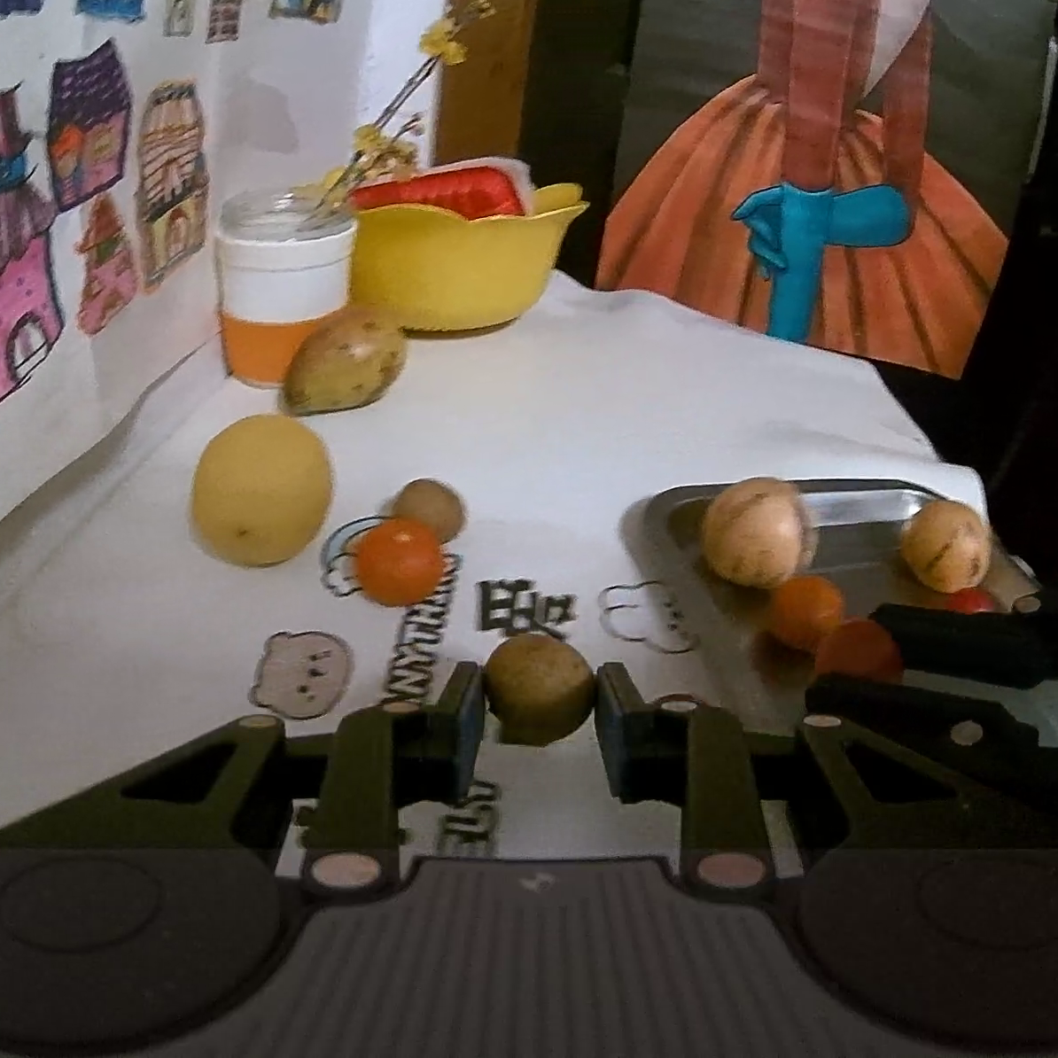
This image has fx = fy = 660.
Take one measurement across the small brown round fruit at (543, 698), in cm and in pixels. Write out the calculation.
Real size ≈ 2.7 cm
Opposite edges: (523, 634), (557, 741)
Apparent size = √((557 - 523)² + (741 - 634)²) = 112 px
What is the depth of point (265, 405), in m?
0.34
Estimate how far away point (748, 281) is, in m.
0.80
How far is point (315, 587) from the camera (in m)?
0.24
